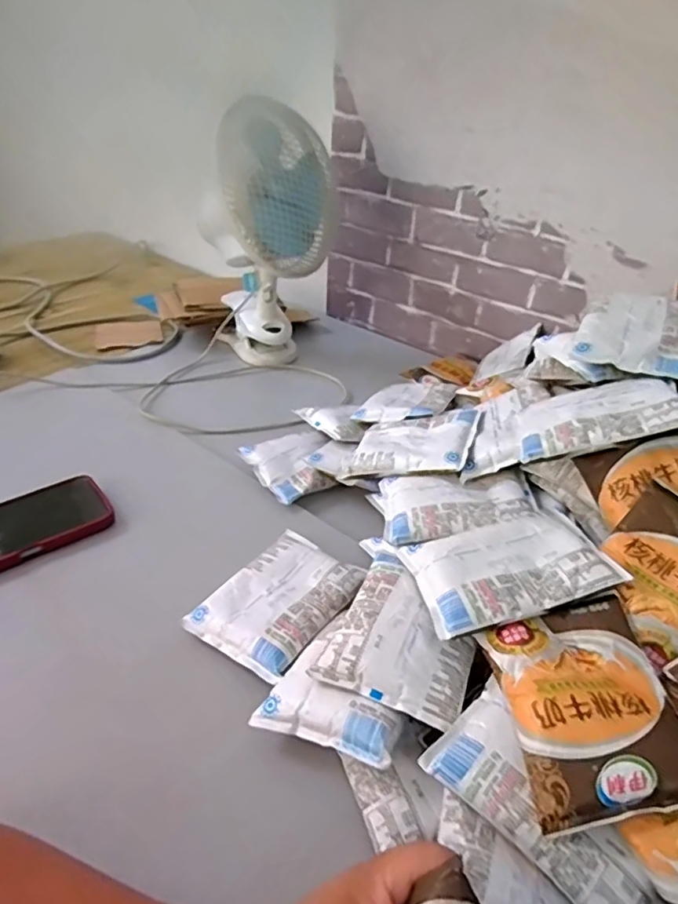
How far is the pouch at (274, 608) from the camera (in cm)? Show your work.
Edge pixels: (320, 549), (224, 655)
Real size ≈ 11.5 cm
Size in pixels = √((320 - 224)² + (655 - 549)²) = 143 px
Focal length ≈ 590 px
Depth = focal length × real size / size in pixels = 590 × 11.5 / 143 = 47.4 cm
